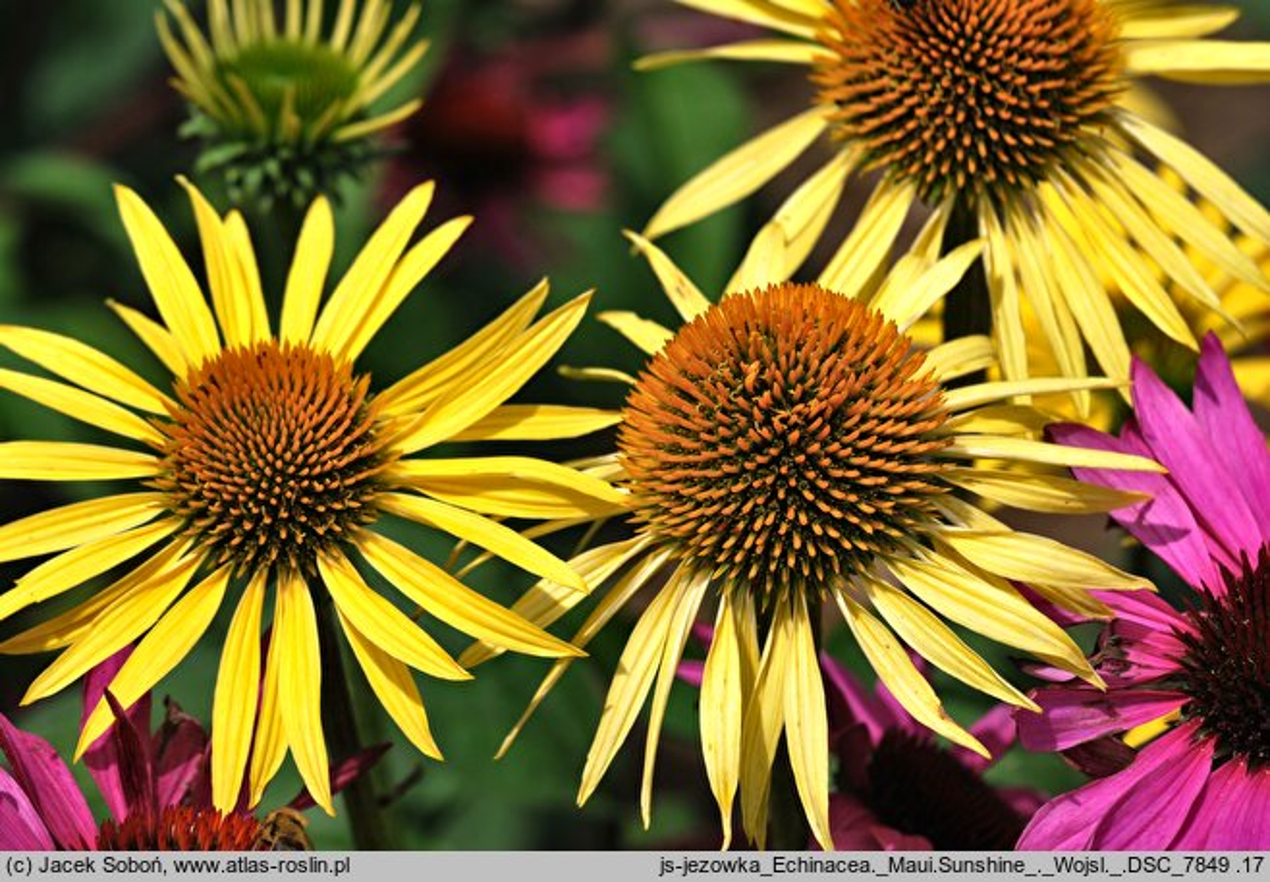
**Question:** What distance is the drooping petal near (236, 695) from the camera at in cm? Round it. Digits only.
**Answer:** 29

